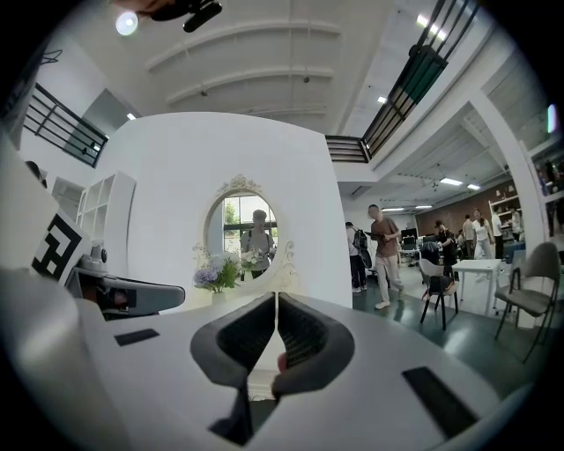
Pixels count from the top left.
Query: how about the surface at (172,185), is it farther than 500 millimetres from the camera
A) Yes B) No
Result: A) Yes
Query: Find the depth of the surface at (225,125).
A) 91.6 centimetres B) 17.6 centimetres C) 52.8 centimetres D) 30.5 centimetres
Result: A) 91.6 centimetres
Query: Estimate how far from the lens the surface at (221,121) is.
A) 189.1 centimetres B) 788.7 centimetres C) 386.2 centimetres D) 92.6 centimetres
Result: D) 92.6 centimetres
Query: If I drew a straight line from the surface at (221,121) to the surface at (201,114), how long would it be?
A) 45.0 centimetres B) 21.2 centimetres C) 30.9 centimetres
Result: C) 30.9 centimetres
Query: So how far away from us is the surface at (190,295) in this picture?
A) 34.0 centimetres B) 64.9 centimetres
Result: B) 64.9 centimetres
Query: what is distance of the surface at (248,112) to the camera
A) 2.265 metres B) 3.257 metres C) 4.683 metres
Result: B) 3.257 metres
